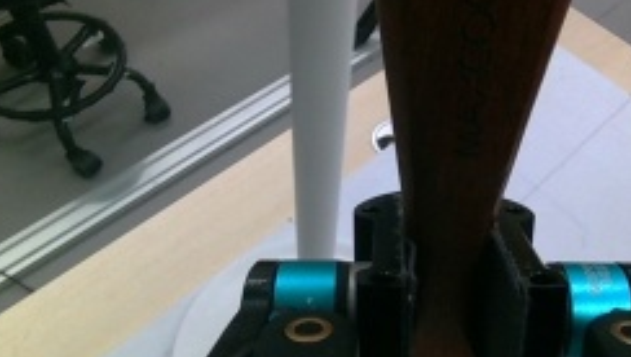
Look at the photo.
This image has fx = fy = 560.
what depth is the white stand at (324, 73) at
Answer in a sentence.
From where the picture was taken, the white stand at (324, 73) is about 17.8 cm away.
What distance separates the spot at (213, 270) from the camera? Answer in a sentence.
The distance between the lens and the spot at (213, 270) is 48.3 cm.
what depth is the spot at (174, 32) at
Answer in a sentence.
The camera depth at the spot at (174, 32) is 160.7 cm.
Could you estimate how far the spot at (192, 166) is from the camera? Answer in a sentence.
From the lens, the spot at (192, 166) is about 134.9 cm away.
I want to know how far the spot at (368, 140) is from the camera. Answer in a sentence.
From the lens, the spot at (368, 140) is about 56.3 cm away.
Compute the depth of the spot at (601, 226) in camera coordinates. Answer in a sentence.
The camera depth at the spot at (601, 226) is 50.6 cm.
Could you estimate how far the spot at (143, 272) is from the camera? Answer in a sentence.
In camera coordinates, the spot at (143, 272) has a depth of 48.6 cm.
